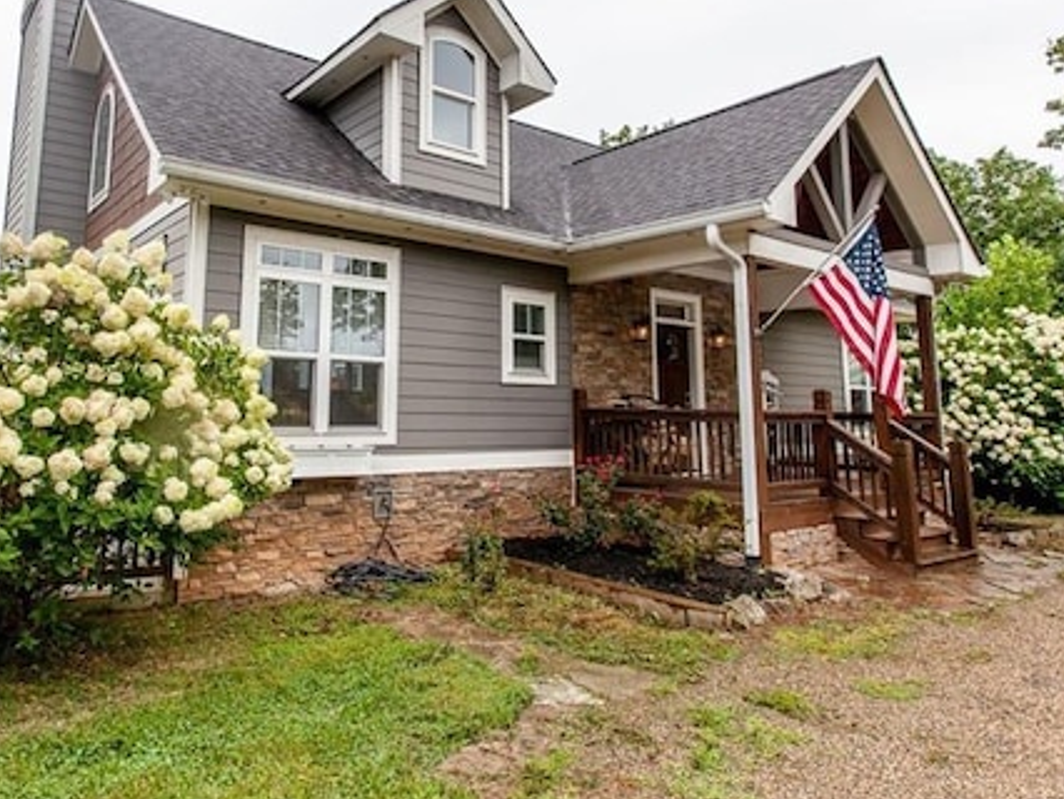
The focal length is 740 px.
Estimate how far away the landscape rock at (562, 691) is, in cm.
416.4
